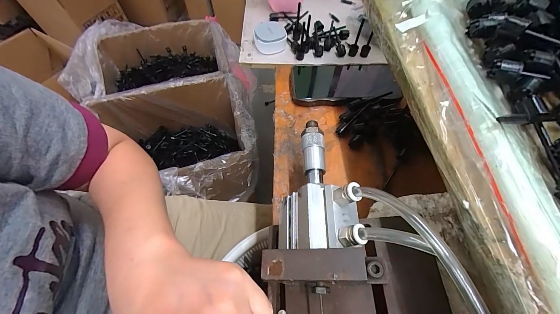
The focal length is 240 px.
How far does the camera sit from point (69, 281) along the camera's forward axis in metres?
0.246

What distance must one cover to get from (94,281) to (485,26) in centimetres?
45.5

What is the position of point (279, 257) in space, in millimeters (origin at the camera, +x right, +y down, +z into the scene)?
(0, 71, 168)

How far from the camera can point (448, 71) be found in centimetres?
18.4

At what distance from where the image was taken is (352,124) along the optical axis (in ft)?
1.071

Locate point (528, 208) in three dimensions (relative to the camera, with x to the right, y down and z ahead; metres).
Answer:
(0.130, 0.027, 0.124)

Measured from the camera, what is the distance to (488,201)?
0.451 ft

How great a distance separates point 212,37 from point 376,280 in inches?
39.33

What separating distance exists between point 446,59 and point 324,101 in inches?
6.95

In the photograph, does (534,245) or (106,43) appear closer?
(534,245)

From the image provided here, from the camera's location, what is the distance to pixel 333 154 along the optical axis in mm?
319

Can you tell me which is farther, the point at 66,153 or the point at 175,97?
the point at 175,97

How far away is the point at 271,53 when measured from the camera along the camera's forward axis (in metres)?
0.421

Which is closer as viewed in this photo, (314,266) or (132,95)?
(314,266)

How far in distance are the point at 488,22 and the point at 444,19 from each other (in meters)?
0.032

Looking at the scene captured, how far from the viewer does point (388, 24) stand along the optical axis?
232mm

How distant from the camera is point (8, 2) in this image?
137.1 cm

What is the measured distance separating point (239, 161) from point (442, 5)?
491 mm

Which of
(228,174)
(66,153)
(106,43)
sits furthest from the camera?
(106,43)

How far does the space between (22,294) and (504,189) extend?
1.076 feet

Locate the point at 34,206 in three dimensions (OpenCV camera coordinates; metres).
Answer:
(-0.196, 0.039, 0.190)

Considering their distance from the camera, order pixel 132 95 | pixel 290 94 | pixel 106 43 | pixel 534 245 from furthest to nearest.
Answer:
pixel 106 43, pixel 132 95, pixel 290 94, pixel 534 245

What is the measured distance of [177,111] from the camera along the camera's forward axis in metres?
0.808
